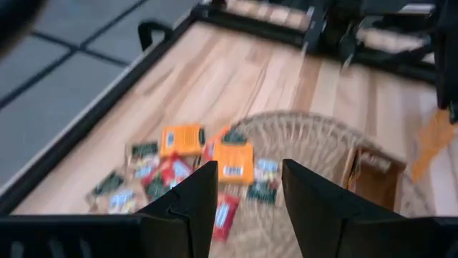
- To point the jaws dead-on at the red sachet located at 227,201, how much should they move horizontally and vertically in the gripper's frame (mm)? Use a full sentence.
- To line the gripper up with the red sachet located at 227,201 in its own frame, it should move 14 mm left and 159 mm down.
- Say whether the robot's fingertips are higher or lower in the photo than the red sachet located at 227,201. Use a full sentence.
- In the photo, the robot's fingertips appear higher than the red sachet located at 227,201.
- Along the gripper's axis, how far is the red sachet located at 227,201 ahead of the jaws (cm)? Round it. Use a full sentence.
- For the fingertips to be even with the red sachet located at 227,201, the arm must advance 19 cm.
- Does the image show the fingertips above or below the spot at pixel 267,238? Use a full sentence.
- In the image, the fingertips are above the spot at pixel 267,238.
